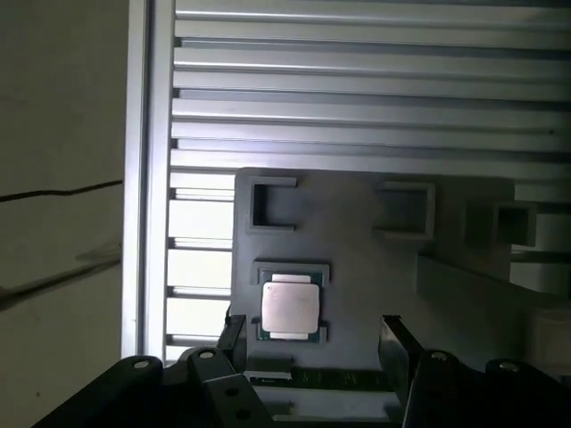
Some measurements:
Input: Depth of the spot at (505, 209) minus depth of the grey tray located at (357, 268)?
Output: -37 millimetres
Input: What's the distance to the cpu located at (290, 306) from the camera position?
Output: 262 millimetres
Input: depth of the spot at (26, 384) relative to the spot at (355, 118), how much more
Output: 865 millimetres
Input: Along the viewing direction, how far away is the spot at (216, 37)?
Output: 275 millimetres
